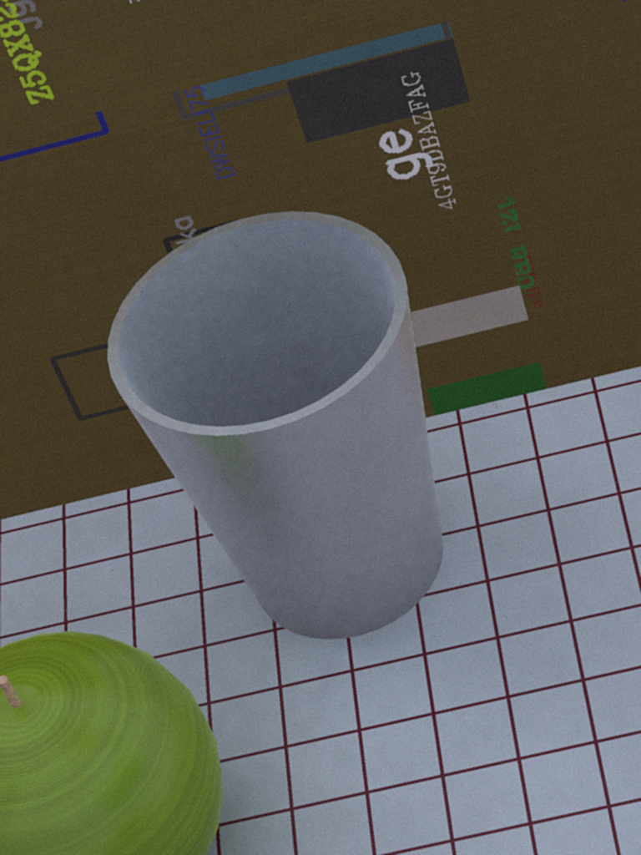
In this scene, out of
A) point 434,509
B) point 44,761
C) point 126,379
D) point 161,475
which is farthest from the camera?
point 161,475

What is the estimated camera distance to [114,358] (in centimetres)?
63.7

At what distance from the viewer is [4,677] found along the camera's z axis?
0.594 meters

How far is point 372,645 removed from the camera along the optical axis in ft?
2.237

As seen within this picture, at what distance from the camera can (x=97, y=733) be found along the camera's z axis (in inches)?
23.41

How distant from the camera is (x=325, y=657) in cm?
68.3

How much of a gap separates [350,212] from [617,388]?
0.411 metres

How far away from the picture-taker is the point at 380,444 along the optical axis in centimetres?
63.1

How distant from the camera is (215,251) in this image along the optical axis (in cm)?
66.3

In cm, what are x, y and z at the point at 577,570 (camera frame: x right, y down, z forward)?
(7.2, 4.0, 68.1)

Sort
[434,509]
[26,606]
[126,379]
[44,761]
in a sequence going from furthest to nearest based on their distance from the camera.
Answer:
[26,606] → [434,509] → [126,379] → [44,761]

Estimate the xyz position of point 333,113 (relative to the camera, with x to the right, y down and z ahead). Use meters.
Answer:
(0.006, -0.138, 1.077)

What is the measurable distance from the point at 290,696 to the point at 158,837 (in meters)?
0.089

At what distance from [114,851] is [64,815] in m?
0.015

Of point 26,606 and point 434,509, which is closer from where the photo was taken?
point 434,509

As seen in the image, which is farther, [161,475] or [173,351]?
[161,475]

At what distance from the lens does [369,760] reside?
65.6 centimetres

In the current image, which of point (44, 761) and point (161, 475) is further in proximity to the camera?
point (161, 475)

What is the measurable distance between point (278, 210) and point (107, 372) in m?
0.127

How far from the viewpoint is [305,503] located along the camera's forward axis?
2.076 feet

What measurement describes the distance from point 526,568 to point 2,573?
16.1cm

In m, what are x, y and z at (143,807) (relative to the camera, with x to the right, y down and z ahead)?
(-0.043, 0.092, 0.594)
